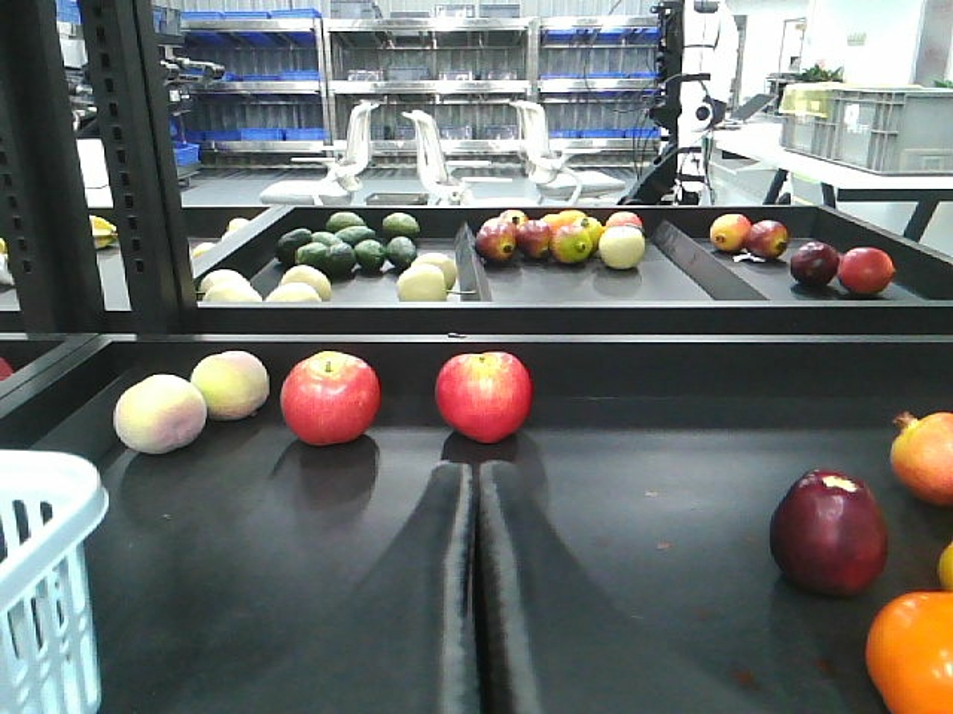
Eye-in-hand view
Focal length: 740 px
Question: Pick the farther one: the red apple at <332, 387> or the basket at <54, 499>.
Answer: The red apple, by depth.

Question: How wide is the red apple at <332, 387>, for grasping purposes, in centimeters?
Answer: Around 9.7 cm, I'd say.

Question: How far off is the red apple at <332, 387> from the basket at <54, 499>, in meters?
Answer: 0.331 m or so.

